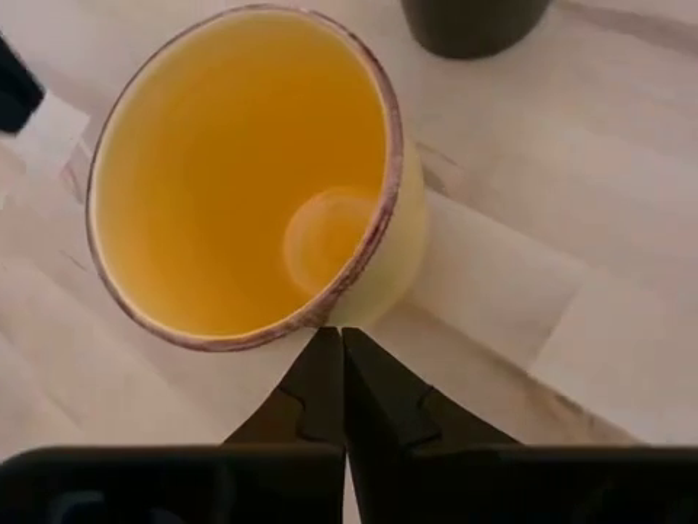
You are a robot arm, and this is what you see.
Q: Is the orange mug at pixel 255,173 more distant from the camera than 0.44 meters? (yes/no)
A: No
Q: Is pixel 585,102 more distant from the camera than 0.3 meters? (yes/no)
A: No
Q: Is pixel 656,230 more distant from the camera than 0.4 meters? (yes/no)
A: No
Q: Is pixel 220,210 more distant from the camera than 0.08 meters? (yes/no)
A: Yes
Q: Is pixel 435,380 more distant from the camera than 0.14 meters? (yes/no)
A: Yes
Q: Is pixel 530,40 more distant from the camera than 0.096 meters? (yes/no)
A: Yes
